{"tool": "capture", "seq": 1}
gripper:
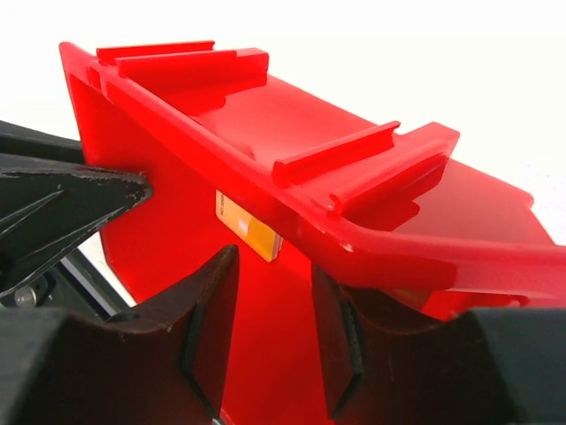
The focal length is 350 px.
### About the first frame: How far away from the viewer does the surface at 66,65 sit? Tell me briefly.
I'd say 0.137 meters.

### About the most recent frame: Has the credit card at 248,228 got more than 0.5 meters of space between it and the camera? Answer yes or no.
no

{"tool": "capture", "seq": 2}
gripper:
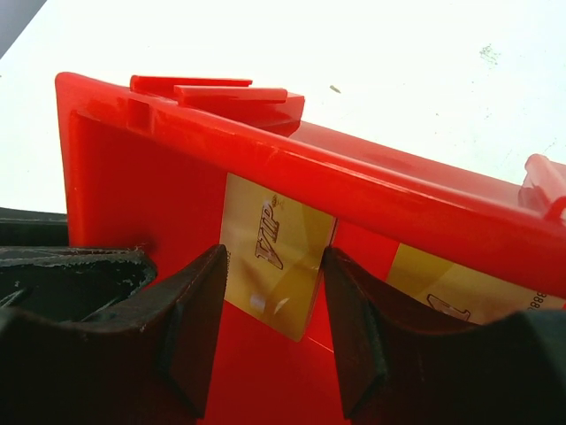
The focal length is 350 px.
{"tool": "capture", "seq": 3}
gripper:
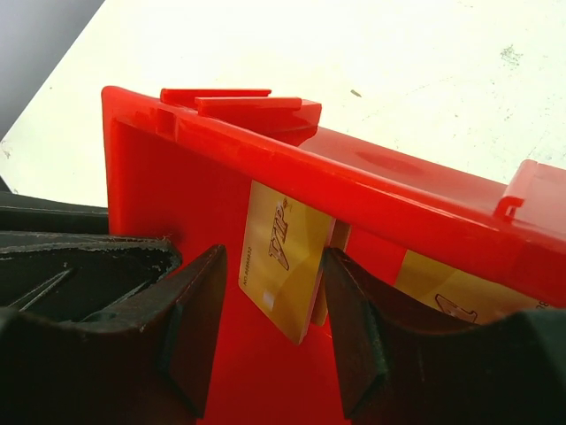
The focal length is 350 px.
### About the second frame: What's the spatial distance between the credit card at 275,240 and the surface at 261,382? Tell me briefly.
roughly 0.062 meters

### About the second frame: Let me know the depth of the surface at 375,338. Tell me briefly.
0.073 meters or so.

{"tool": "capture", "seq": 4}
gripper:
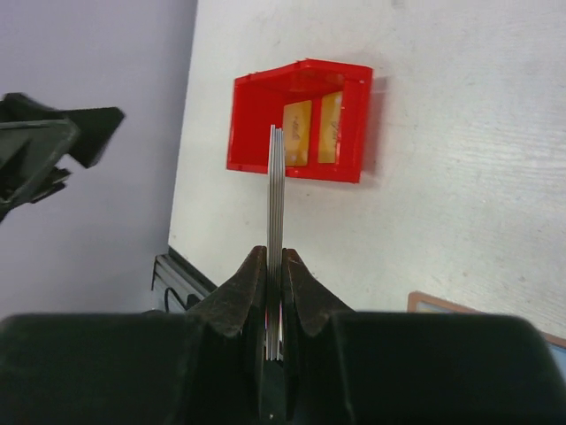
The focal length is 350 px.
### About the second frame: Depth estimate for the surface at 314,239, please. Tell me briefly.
It's about 0.141 meters away.

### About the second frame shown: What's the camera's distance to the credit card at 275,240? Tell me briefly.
Somewhere near 0.152 meters.

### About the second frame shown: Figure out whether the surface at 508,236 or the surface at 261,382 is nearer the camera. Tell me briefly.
The surface at 508,236, I think.

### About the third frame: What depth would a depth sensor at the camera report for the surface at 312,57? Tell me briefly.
I'd estimate 0.350 meters.

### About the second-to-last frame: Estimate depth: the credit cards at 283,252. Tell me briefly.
Maybe 0.152 meters.

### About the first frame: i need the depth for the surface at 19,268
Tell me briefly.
Looks like 0.159 meters.

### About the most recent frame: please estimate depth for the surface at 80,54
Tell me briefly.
Approximately 0.642 meters.

